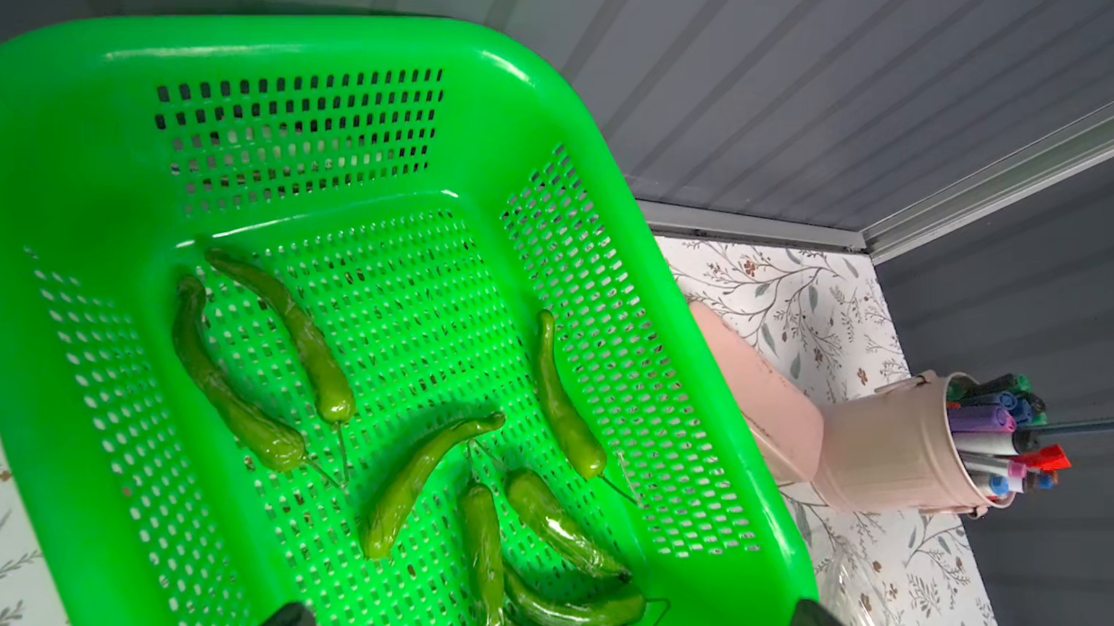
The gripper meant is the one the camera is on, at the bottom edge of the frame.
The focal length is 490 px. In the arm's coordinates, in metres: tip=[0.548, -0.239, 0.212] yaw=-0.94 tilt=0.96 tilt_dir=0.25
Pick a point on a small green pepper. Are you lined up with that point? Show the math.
Small green pepper: at (390, 514)
Spot straight below the gripper: (372, 590)
Offset right in the picture ≈ 0.000 m
Offset up in the picture ≈ 0.032 m
Picture right, in the arm's axes = (cos(yaw), sin(yaw)) = (cos(-0.94), sin(-0.94)) = (0.590, -0.808)
Picture up, in the arm's axes = (-sin(yaw), cos(yaw)) = (0.808, 0.590)
Move = offset right × picture right + offset up × picture up = 0.000 × (0.590, -0.808) + 0.032 × (0.808, 0.590) = (0.026, 0.019) m
New position = tip + move = (0.548, -0.239) + (0.026, 0.019) = (0.574, -0.220) m
Distance to move = √(0.026² + 0.019²) = 0.032 m
Lined up (within 0.02 m)? 0.032 ≥ 0.02, so no
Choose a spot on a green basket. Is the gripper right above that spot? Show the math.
Green basket: at (385, 151)
Spot straight below the gripper: (372, 590)
Offset right in the picture ≈ -0.029 m (measured parallel to the ground, though from here the point appears right of the landing spot)
Offset up in the picture ≈ 0.215 m
Picture right, in the arm's axes = (cos(yaw), sin(yaw)) = (cos(-0.94), sin(-0.94)) = (0.590, -0.808)
Picture up, in the arm's axes = (-sin(yaw), cos(yaw)) = (0.808, 0.590)
Move = offset right × picture right + offset up × picture up = -0.029 × (0.590, -0.808) + 0.215 × (0.808, 0.590) = (0.157, 0.150) m
New position = tip + move = (0.548, -0.239) + (0.157, 0.150) = (0.705, -0.089) m
Distance to move = √(0.157² + 0.150²) = 0.217 m
Lined up (within 0.02 m)? 0.217 ≥ 0.02, so no
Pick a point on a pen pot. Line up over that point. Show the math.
Pen pot: at (888, 465)
Spot straight below the gripper: (372, 590)
Offset right in the picture ≈ 0.362 m
Offset up in the picture ≈ 0.076 m
Picture right, in the arm's axes = (cos(yaw), sin(yaw)) = (cos(-0.94), sin(-0.94)) = (0.590, -0.808)
Picture up, in the arm's axes = (-sin(yaw), cos(yaw)) = (0.808, 0.590)
Move = offset right × picture right + offset up × picture up = 0.362 × (0.590, -0.808) + 0.076 × (0.808, 0.590) = (0.275, -0.248) m
New position = tip + move = (0.548, -0.239) + (0.275, -0.248) = (0.823, -0.487) m
Distance to move = √(0.275² + (-0.248)²) = 0.370 m
Lined up before the move (within 0.02 m)? 0.370 ≥ 0.02, so no
